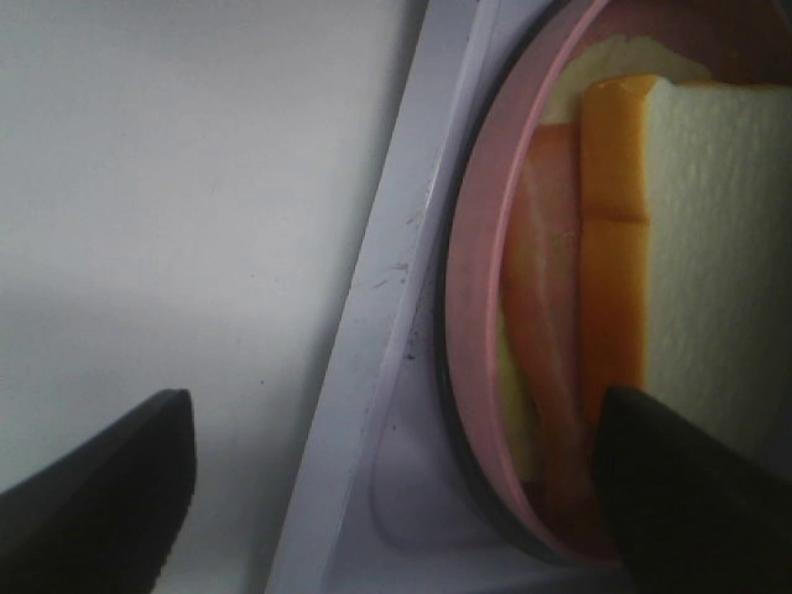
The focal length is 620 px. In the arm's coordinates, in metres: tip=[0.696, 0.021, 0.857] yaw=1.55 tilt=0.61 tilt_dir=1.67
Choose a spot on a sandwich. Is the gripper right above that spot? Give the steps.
Sandwich: at (705, 248)
Going straight down, the gripper lands at: (200, 285)
Error right in the picture ≈ 0.132 m
Error up in the picture ≈ 0.015 m
Picture right, in the arm's axes = (cos(yaw), sin(yaw)) = (cos(1.55), sin(1.55)) = (0.021, 1.000)
Picture up, in the arm's axes = (-sin(yaw), cos(yaw)) = (-1.000, 0.021)
Move = error right · picture right + error up · picture up = 0.132 · (0.021, 1.000) + 0.015 · (-1.000, 0.021) = (-0.012, 0.132) m
Goal = tip + move = (0.696, 0.021) + (-0.012, 0.132) = (0.684, 0.153) m
Distance to move = √((-0.012)² + 0.132²) = 0.133 m
Lined up (within 0.02 m)? 0.133 ≥ 0.02, so no
